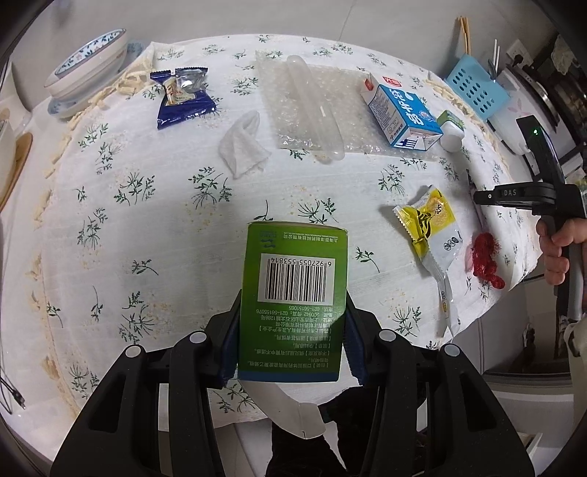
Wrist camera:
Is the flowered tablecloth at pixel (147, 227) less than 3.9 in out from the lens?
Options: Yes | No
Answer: No
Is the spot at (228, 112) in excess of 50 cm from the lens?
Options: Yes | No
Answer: No
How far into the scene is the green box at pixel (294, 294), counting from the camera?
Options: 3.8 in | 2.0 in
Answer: 3.8 in
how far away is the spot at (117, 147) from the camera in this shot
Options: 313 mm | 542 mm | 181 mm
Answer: 181 mm
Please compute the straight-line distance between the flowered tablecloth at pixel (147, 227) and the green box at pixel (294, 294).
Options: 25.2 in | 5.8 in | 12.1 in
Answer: 5.8 in
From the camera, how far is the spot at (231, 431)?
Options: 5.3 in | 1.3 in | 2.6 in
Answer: 5.3 in
